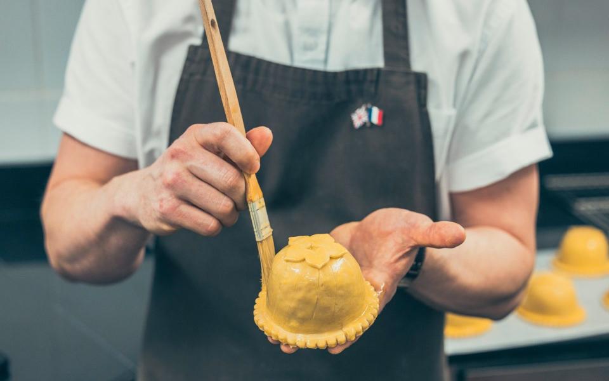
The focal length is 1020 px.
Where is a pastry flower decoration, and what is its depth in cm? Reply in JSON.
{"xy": [314, 249], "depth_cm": 91.0}
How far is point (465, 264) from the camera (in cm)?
106.7
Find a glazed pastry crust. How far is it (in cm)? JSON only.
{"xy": [320, 337], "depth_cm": 89.6}
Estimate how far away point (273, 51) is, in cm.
111.2
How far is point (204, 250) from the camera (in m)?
1.101
